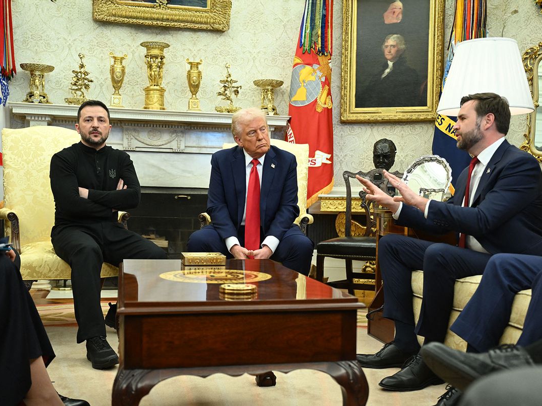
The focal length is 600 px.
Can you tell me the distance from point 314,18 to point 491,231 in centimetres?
343

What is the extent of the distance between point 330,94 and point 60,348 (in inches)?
140

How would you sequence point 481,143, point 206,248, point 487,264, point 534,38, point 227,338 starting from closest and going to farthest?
point 227,338
point 487,264
point 481,143
point 206,248
point 534,38

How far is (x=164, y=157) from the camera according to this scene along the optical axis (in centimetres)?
566

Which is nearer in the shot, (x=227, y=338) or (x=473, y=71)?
(x=227, y=338)

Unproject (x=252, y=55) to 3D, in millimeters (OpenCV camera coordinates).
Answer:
(-186, -1459, 5968)

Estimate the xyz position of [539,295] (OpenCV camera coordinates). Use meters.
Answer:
(0.91, 0.31, 2.03)

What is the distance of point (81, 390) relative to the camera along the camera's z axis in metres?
2.61

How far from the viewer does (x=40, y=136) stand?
13.4 ft

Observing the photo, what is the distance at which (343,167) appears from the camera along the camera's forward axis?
6097 mm

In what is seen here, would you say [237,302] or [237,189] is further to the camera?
[237,189]

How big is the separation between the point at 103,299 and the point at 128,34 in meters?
2.56

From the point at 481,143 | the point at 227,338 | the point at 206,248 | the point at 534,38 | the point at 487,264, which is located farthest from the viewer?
the point at 534,38

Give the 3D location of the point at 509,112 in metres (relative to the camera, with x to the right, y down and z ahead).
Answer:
(1.20, -0.45, 3.01)

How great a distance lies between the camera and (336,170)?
6.10m

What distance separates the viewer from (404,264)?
10.2 ft

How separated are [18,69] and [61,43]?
0.45 meters

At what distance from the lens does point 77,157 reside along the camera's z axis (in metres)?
3.67

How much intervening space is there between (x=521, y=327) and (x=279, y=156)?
75.5 inches

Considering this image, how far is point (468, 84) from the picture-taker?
3613 millimetres

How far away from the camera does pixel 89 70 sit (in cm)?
569

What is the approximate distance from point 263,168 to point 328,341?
2012 mm

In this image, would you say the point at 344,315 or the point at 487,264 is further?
the point at 487,264
